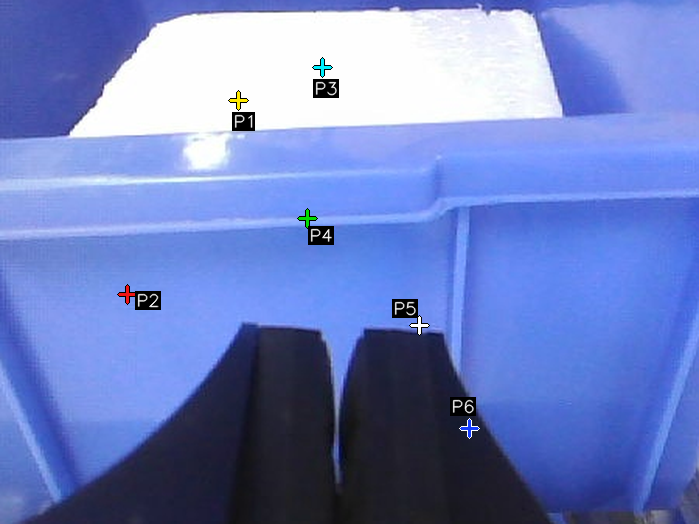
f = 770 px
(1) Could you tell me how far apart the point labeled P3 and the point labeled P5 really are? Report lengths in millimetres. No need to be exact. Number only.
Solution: 241
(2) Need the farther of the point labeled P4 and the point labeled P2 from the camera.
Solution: point labeled P2
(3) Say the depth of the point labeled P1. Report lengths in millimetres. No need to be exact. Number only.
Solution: 397
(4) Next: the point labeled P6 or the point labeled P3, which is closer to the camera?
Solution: point labeled P6
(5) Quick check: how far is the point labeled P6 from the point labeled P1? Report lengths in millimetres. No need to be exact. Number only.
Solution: 326
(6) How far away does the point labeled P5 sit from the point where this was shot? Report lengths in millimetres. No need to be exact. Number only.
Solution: 229
